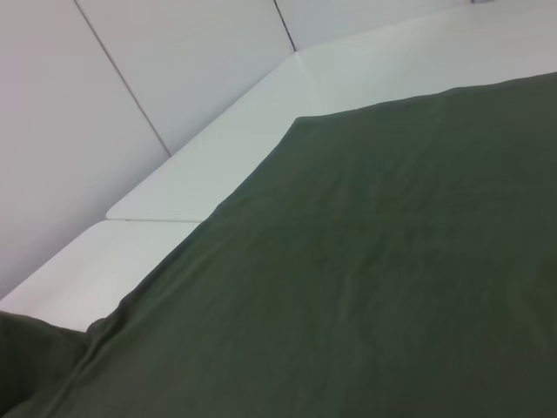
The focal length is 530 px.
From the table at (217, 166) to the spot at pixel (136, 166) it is 19.8 centimeters.
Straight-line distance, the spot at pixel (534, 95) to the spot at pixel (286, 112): 39.3 centimeters.
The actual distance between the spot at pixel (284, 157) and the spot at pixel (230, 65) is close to 39.4 centimeters.
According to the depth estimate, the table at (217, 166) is 78.8 centimeters from the camera.
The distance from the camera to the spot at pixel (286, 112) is 84.4 centimeters.
